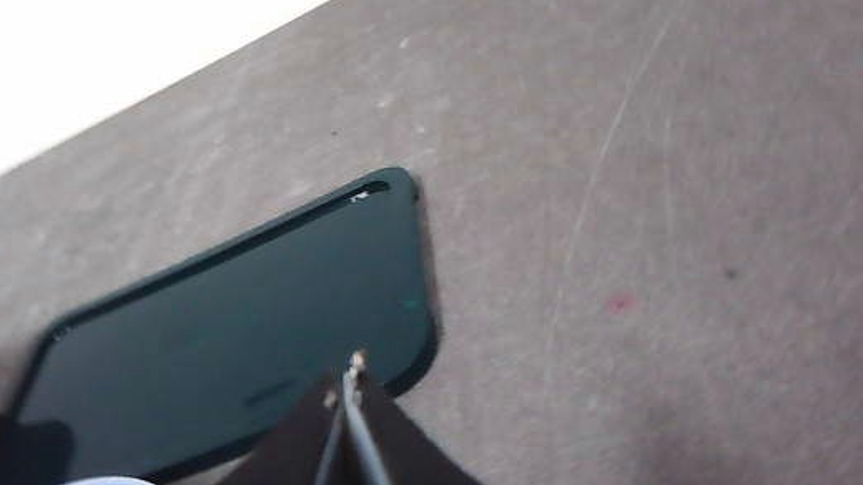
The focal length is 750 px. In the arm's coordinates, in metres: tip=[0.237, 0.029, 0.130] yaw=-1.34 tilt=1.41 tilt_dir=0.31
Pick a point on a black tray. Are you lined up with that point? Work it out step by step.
Black tray: at (231, 329)
Where the gripper would land if lowered vertically: below the image
Gap right in the image ≈ -0.119 m
Gap up in the image ≈ 0.215 m
Image right, in the arm's axes = (cos(yaw), sin(yaw)) = (cos(-1.34), sin(-1.34)) = (0.229, -0.973)
Image up, in the arm's axes = (-sin(yaw), cos(yaw)) = (0.973, 0.229)
Move = gap right · image right + gap up · image up = -0.119 · (0.229, -0.973) + 0.215 · (0.973, 0.229) = (0.182, 0.165) m
Goal = tip + move = (0.237, 0.029) + (0.182, 0.165) = (0.419, 0.194) m
Distance to move = √(0.182² + 0.165²) = 0.246 m
Lined up (within 0.02 m)? 0.246 ≥ 0.02, so no
